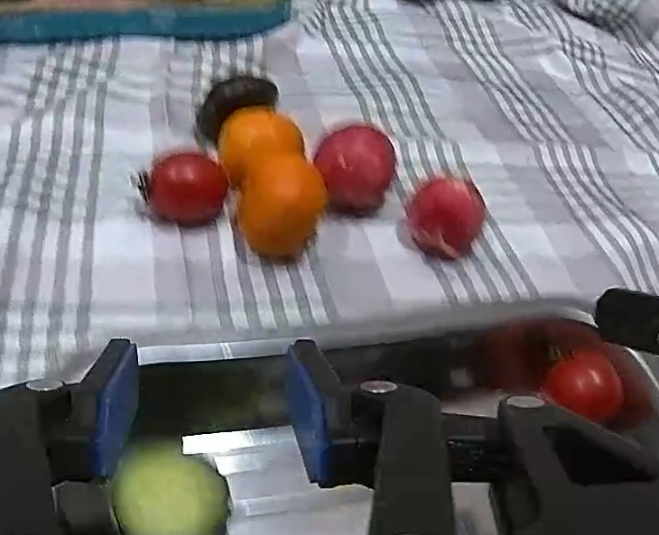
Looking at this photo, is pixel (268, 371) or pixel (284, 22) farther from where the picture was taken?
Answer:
pixel (284, 22)
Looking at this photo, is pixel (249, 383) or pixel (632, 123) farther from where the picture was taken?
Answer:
pixel (632, 123)
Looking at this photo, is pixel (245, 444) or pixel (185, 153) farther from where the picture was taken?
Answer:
pixel (185, 153)
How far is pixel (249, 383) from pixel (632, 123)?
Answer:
about 0.349 metres
